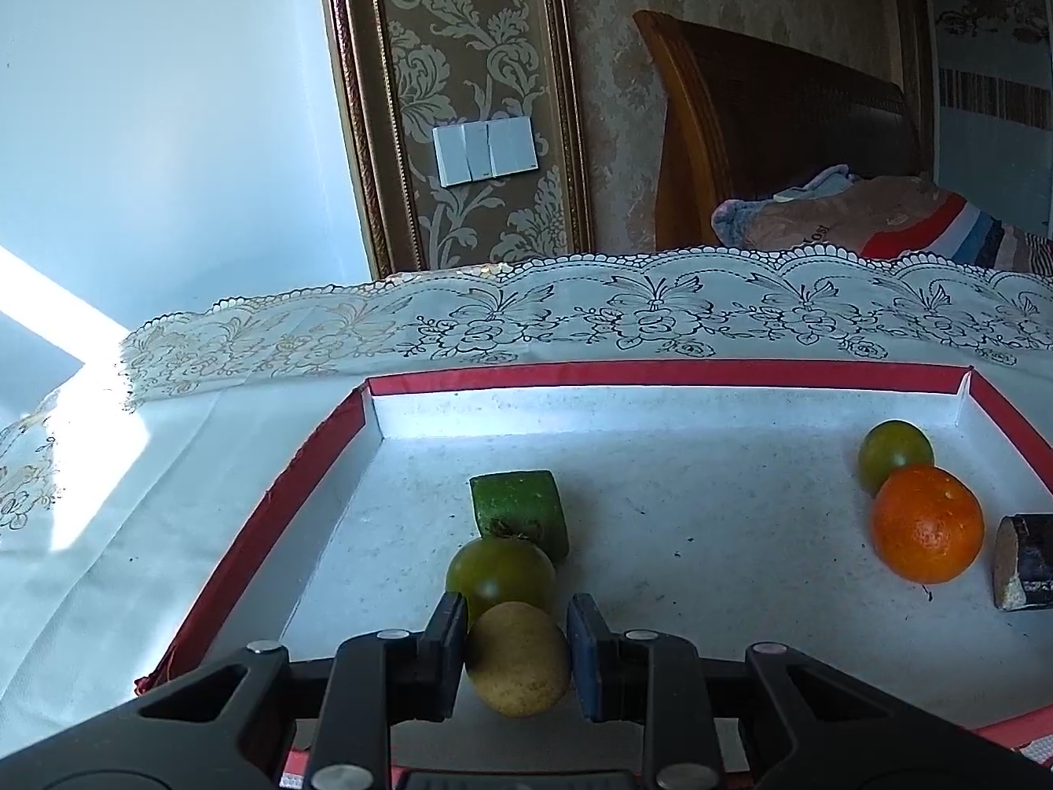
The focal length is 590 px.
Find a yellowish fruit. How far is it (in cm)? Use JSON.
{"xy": [515, 650], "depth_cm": 13.2}
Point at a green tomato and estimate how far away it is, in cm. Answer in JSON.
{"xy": [896, 444], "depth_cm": 19.5}
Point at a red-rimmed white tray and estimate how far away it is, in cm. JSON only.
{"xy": [712, 497], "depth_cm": 22.8}
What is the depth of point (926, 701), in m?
0.14
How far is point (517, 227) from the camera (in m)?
0.87
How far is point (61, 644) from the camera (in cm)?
19.0
